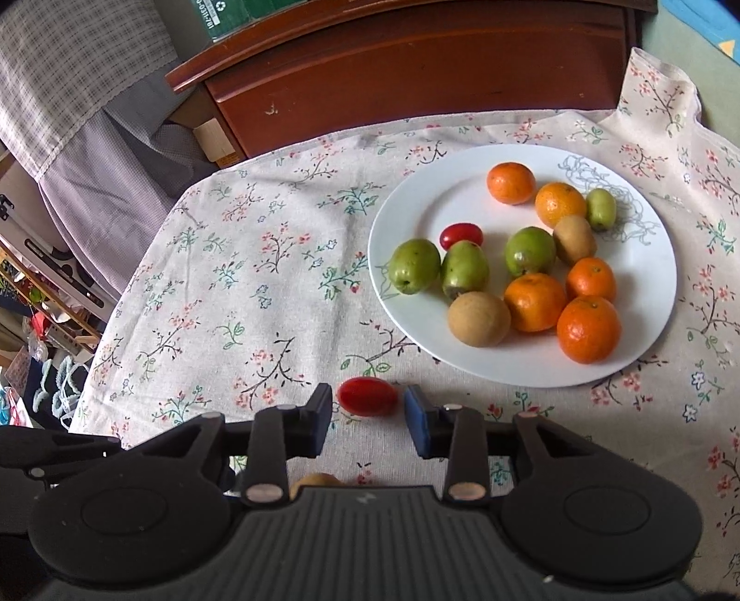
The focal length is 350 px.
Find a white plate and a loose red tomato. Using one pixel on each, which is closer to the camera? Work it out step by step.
White plate: at (416, 194), depth ≈ 24.3 cm
Loose red tomato: at (368, 396), depth ≈ 16.1 cm
Compare the depths: 16.1 < 24.3
Answer: loose red tomato
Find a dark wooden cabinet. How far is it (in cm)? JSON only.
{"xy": [416, 70], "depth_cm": 25.8}
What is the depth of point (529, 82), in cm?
24.4
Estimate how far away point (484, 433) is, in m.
0.080
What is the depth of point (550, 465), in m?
0.061
